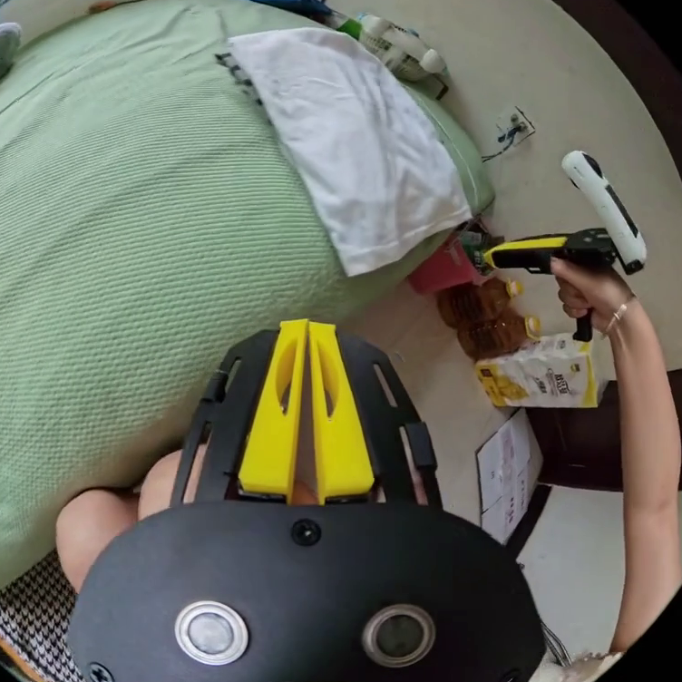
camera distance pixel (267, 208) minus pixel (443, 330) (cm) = -85.0
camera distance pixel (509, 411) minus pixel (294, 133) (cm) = 102.8
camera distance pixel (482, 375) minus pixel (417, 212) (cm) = 81.0
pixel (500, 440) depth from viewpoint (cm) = 123.4
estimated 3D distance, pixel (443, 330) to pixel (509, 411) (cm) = 72.5
